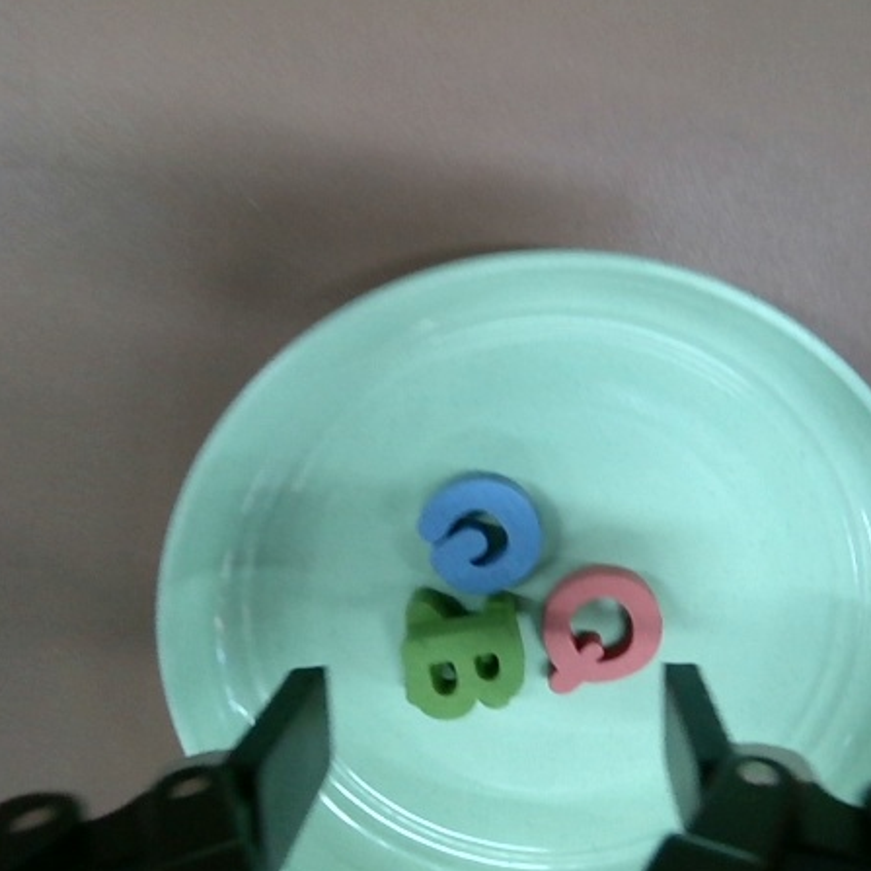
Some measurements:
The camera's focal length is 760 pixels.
offset to the mint green plate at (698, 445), gripper frame:
Right 2.0 inches, up 1.9 inches and forward 1.4 inches.
